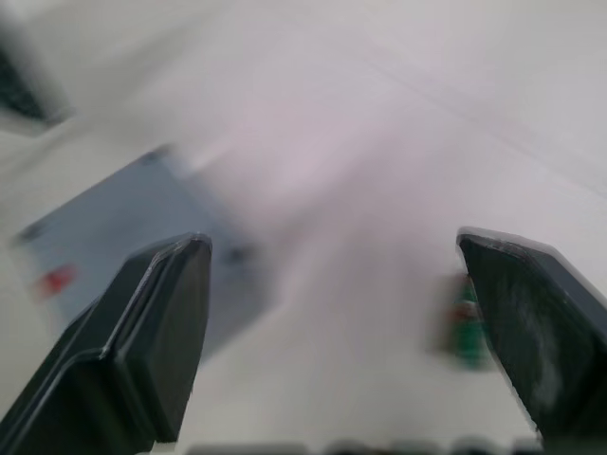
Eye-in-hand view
Query: Say the depth of point (519, 289). A rough figure will do.
Result: Approx. 0.07m.
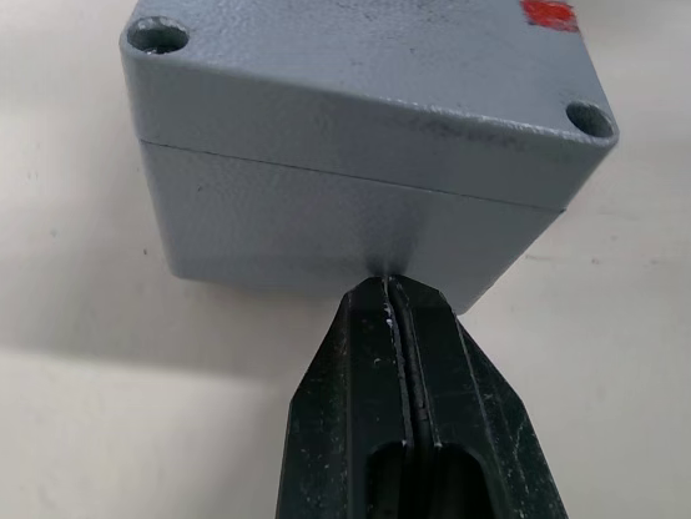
Query: Say the depth of point (29, 267). A rough figure will do.
Result: Approx. 0.10m.
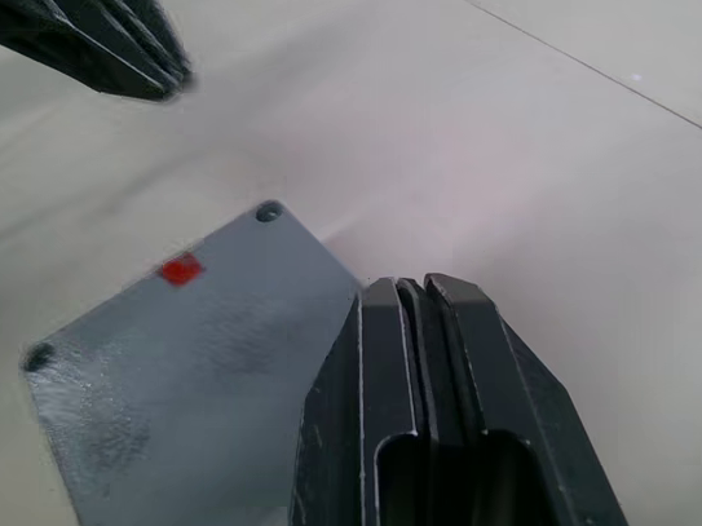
Query: Say the depth of point (520, 18). A rough figure will do.
Result: Approx. 0.27m.
